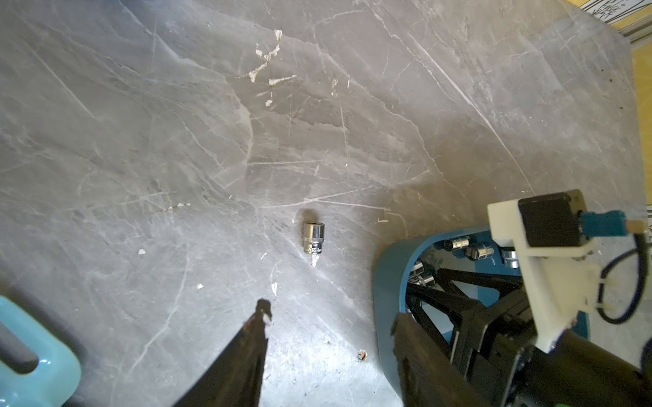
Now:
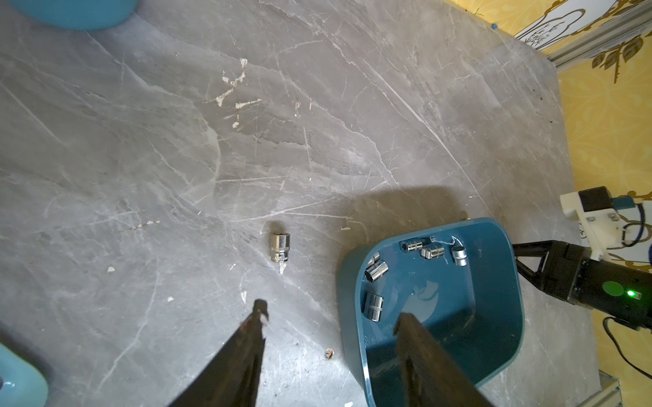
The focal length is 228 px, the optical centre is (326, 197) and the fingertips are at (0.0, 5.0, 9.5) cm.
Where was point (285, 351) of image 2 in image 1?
[316, 349]
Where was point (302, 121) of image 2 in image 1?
[339, 101]
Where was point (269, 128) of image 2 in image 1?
[304, 107]
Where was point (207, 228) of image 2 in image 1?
[238, 213]
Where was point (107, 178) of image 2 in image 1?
[139, 156]
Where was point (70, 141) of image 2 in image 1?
[102, 116]
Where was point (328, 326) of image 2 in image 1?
[362, 325]
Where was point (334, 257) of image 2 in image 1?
[370, 252]
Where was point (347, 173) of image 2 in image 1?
[387, 160]
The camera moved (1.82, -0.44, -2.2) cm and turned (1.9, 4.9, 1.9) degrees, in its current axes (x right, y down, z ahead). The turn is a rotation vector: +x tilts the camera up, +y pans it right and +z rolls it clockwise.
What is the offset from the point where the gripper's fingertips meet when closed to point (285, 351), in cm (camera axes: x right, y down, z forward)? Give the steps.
Match in image 1: (316, 349)
Lens distortion: small
With the camera's turn undone = (316, 349) rotated by (-1.9, -4.9, -1.9) degrees = (301, 362)
Parallax in x = 301 − 285 = 16 px
Pixels from centre = 301 − 326 = -25 px
Depth = (focal length × move right − pixels from centre × move ahead) ÷ parallax = (228 × 1.82 − (-25) × (-2.2)) ÷ 16 = (414.96 − 55) ÷ 16 = 359.96 ÷ 16 = 22.5 cm
Right of the camera ≈ -4.1 cm
Down from the camera ≈ 14.3 cm
Offset = (right, down, depth) − fingertips = (-4.1, 14.3, 22.5) − (0.0, 5.0, 9.5) = (-4.1, 9.3, 13.0) cm
If I closed now, would that point be between the fingertips? no
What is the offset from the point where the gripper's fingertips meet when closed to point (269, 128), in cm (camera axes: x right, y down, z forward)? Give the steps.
Match in image 1: (304, 107)
Lens distortion: small
With the camera's turn undone = (304, 107) rotated by (-1.9, -4.9, -1.9) degrees = (282, 116)
Parallax in x = 282 − 269 = 13 px
Pixels from centre = 282 − 326 = -44 px
Depth = (focal length × move right − pixels from centre × move ahead) ÷ parallax = (228 × 1.82 − (-44) × (-2.2)) ÷ 13 = (414.96 − 96.8) ÷ 13 = 318.16 ÷ 13 = 24.5 cm
Right of the camera ≈ -6.1 cm
Down from the camera ≈ -7.0 cm
Offset = (right, down, depth) − fingertips = (-6.1, -7.0, 24.5) − (0.0, 5.0, 9.5) = (-6.1, -12.0, 15.0) cm
If I closed now, would that point be between the fingertips? no
